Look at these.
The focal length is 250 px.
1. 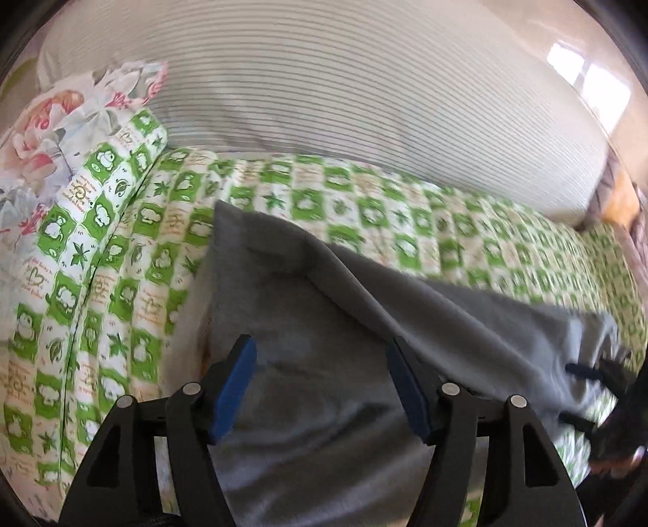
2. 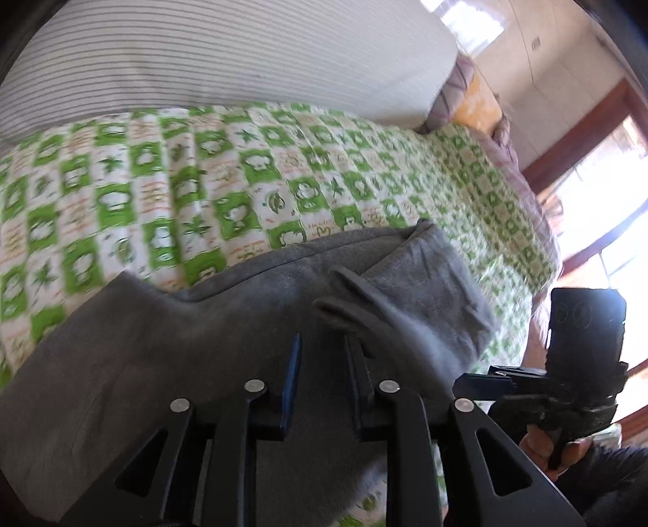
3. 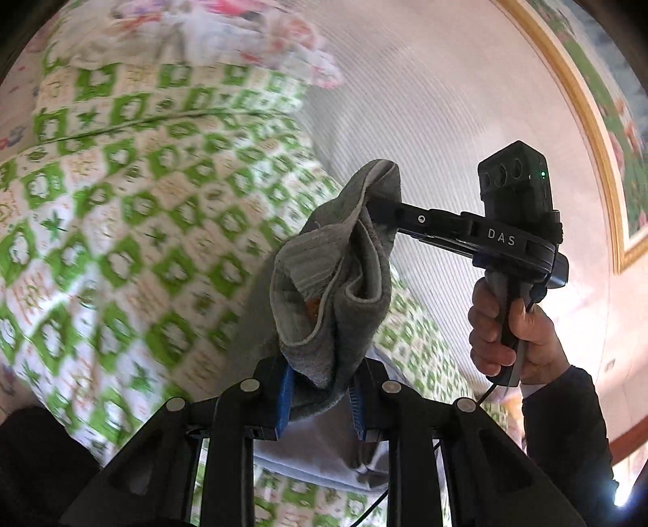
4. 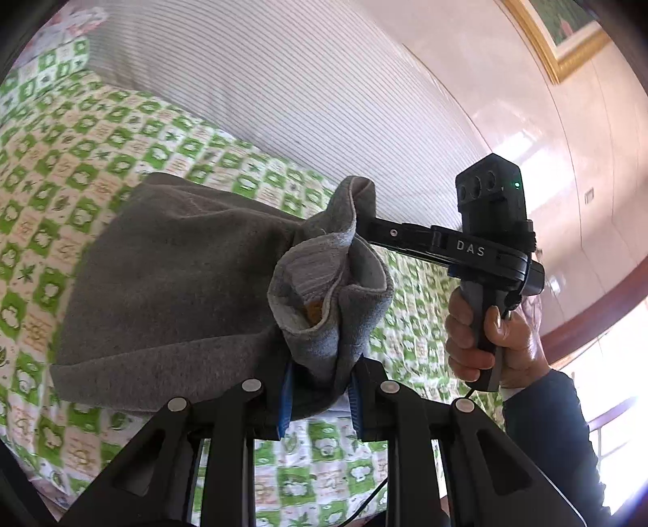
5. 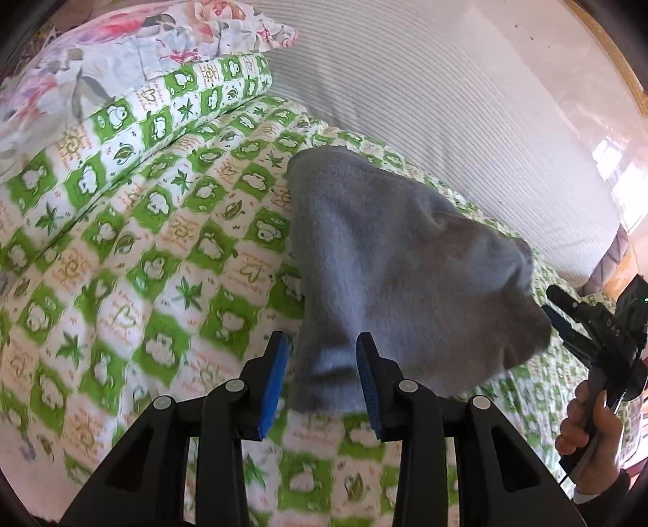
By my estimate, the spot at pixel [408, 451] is 4.9 cm from the camera.
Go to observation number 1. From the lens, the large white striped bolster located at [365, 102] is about 30.2 cm away.
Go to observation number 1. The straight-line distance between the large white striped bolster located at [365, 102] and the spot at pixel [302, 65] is 10.7 cm.
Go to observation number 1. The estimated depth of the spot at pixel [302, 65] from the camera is 25.6 cm.
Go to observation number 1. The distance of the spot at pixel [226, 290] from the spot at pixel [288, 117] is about 27.4 cm.
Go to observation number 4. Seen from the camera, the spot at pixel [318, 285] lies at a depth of 9.3 cm.
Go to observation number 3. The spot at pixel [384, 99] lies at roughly 43.2 cm from the camera.
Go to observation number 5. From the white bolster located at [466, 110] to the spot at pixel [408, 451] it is 50.8 cm.
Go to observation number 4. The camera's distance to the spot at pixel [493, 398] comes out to 42.5 cm.
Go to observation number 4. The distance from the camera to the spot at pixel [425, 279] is 53.8 cm.
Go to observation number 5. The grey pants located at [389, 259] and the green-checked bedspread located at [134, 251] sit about 19.3 cm from each other.
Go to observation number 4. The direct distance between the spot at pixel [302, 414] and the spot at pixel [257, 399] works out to 4.2 cm.
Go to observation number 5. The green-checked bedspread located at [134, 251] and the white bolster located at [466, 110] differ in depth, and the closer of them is the green-checked bedspread.
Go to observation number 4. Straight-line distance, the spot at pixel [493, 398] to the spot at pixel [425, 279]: 34.1 cm.
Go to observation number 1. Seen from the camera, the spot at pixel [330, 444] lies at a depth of 15.1 cm.
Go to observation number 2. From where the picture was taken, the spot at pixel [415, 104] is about 51.6 cm away.
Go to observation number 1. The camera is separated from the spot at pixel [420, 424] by 6.4 cm.
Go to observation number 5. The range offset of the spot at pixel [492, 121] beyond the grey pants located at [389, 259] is 14.0 cm.
